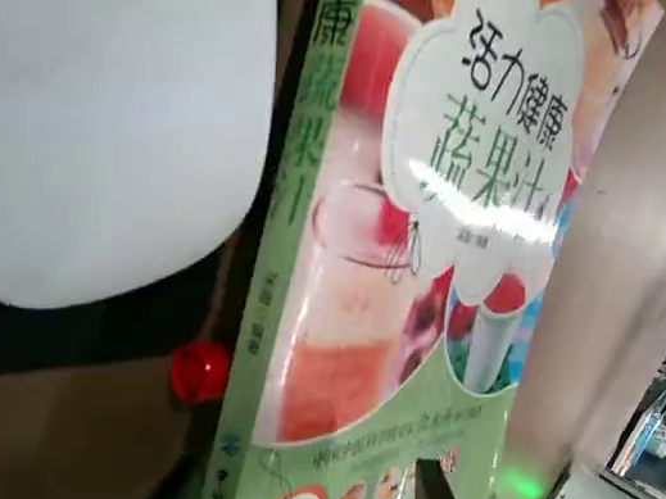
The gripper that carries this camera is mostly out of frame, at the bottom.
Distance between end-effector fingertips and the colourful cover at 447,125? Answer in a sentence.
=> The gap from the gripper tips to the colourful cover at 447,125 is around 0.112 meters.
